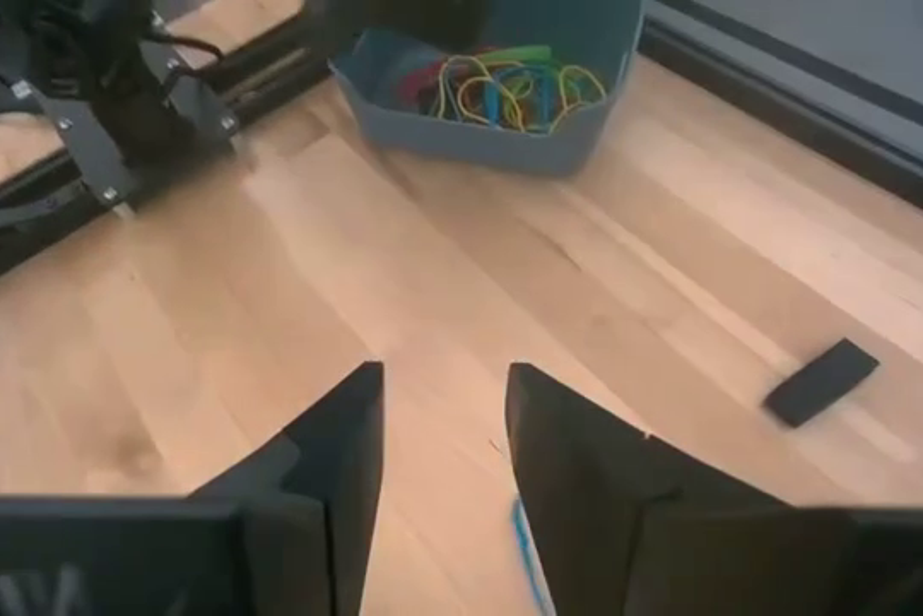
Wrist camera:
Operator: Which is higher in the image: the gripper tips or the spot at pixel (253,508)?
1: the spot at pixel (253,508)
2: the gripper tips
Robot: 2
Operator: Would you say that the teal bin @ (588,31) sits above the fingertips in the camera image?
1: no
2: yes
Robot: 2
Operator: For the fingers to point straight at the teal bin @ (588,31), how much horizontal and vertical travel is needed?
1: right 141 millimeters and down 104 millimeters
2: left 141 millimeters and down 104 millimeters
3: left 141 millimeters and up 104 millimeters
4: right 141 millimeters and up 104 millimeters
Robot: 4
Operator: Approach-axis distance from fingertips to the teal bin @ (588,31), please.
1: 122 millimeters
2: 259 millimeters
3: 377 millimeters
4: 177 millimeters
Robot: 3
